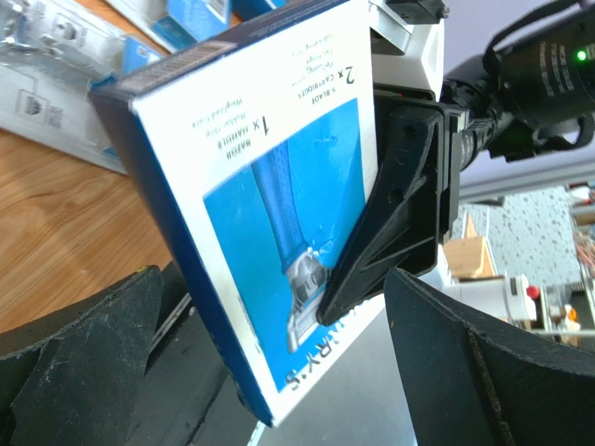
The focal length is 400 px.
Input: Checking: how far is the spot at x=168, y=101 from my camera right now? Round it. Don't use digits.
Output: eleven centimetres
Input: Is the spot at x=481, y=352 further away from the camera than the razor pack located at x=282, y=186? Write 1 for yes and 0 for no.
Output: 0
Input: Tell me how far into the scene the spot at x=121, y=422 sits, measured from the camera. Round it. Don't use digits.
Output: eleven centimetres
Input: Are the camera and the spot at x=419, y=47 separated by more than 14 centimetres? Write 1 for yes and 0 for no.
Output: 1
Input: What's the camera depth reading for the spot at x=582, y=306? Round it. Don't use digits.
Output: three hundred ninety-two centimetres
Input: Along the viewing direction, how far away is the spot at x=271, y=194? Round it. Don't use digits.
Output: sixteen centimetres
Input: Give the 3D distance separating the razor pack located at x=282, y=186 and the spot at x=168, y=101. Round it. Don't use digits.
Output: six centimetres
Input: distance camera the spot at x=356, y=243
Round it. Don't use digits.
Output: twenty-one centimetres
